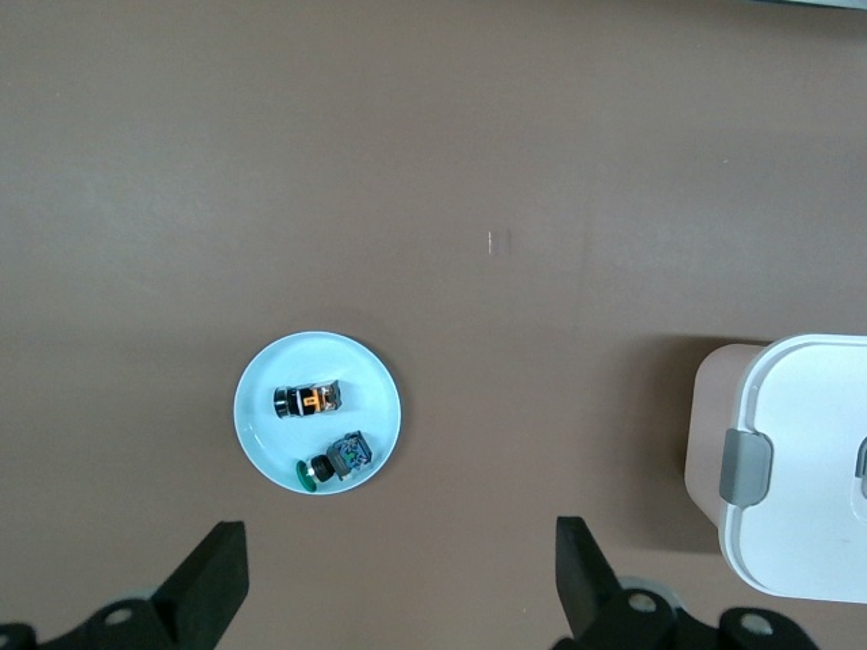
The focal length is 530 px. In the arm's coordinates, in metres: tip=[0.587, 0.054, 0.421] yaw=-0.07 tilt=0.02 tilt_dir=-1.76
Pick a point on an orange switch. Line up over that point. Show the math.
Orange switch: at (310, 400)
Going straight down, the gripper lands at: (429, 345)
Gap right in the image ≈ -0.129 m
Gap up in the image ≈ -0.052 m
Image right, in the arm's axes = (cos(yaw), sin(yaw)) = (cos(-0.07), sin(-0.07)) = (0.998, -0.070)
Image up, in the arm's axes = (-sin(yaw), cos(yaw)) = (0.070, 0.998)
Move = gap right * image right + gap up * image up = -0.129 * (0.998, -0.070) + (-0.052) * (0.070, 0.998) = (-0.132, -0.043) m
Goal = tip + move = (0.587, 0.054) + (-0.132, -0.043) = (0.455, 0.011) m
Length of the move = sqrt((-0.132)^2 + (-0.043)^2) = 0.139 m
Already lined up (within 0.02 m)? 0.139 >= 0.02, so no
